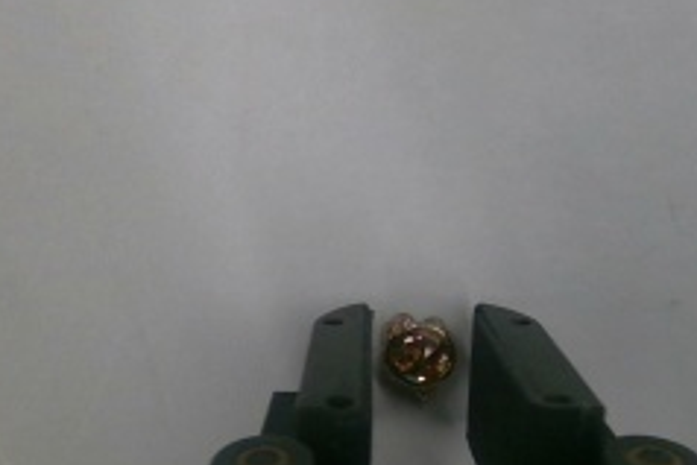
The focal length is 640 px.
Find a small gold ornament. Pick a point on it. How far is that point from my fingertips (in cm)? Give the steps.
Where the fingertips would meet: pixel (403, 352), depth ≈ 11.2 cm
Small gold ornament: pixel (417, 355), depth ≈ 10.7 cm
Ahead = object depth − fingertip depth = 10.7 − 11.2 = -0.5 cm
Right of the fingertips ≈ 0.2 cm
Down from the fingertips ≈ 0.0 cm
Total distance = √(ahead² + right² + down²) = √((-0.5)² + 0.2² + 0.0²) = 0.5 cm
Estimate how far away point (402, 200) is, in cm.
10.9
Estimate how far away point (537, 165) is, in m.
0.108
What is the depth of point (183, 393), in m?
0.115
